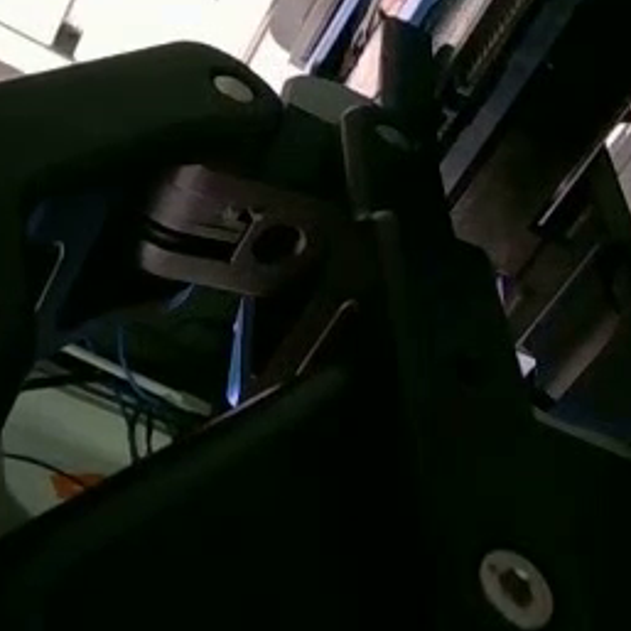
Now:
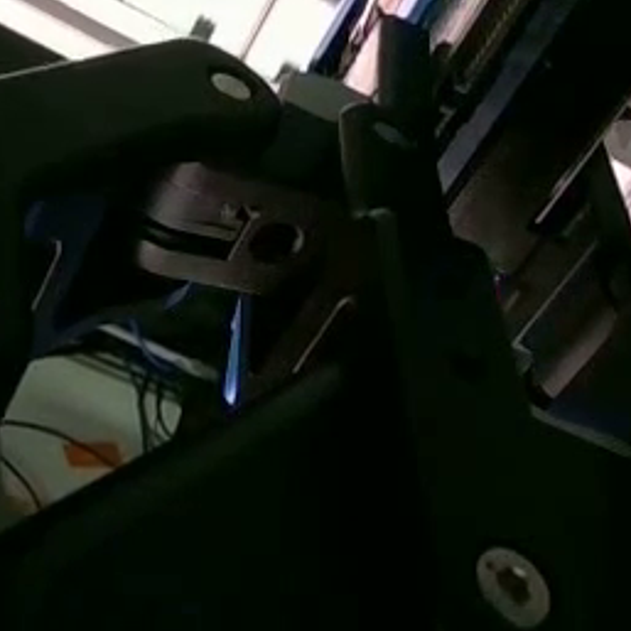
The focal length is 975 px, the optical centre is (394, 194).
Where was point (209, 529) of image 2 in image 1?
on the gripper
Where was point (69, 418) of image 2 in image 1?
[58, 449]
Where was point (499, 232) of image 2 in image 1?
moved
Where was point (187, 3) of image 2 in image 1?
hidden
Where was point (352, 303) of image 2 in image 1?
on the gripper
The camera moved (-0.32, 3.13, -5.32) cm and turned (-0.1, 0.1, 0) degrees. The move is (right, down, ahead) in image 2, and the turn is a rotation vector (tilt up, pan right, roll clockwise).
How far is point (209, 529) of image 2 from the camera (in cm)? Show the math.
In image 1: it moves with the camera, so can't triangulate
Depth ≈ 6.8 cm
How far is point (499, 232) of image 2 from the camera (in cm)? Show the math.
In image 1: it moved, so can't triangulate
Depth ≈ 14.0 cm
